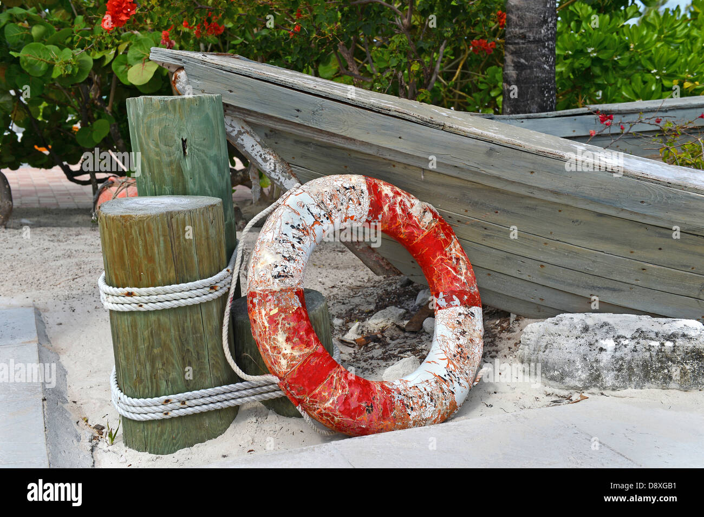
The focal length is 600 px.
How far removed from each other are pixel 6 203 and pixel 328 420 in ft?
15.1

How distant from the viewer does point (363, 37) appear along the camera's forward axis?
4.61 metres

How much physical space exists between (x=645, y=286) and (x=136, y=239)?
226 centimetres

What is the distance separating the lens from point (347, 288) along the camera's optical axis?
437 centimetres

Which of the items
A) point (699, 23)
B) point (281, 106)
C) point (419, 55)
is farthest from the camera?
point (699, 23)

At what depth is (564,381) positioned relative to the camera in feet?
8.71

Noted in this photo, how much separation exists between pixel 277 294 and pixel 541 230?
1.30 metres

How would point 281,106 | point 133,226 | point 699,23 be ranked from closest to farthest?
point 133,226 → point 281,106 → point 699,23

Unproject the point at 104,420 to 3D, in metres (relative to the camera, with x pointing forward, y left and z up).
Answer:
(2.66, 1.10, -0.72)

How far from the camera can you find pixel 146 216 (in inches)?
86.7

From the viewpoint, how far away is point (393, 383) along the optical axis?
246 centimetres

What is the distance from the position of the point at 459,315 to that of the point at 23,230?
175 inches

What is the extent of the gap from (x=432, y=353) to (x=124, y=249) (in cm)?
137

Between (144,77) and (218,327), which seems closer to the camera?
(218,327)

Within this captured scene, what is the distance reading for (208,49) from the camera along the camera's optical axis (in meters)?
5.31

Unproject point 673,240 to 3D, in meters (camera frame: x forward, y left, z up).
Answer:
(2.68, -1.44, 0.08)

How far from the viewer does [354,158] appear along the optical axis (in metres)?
2.83

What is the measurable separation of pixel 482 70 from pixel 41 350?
13.8 feet

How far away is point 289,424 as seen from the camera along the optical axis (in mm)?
2600

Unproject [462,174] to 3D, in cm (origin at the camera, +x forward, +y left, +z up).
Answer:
(274, -50, 39)

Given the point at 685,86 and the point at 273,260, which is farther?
the point at 685,86

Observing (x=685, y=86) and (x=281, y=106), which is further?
(x=685, y=86)

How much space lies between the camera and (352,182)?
8.58 feet
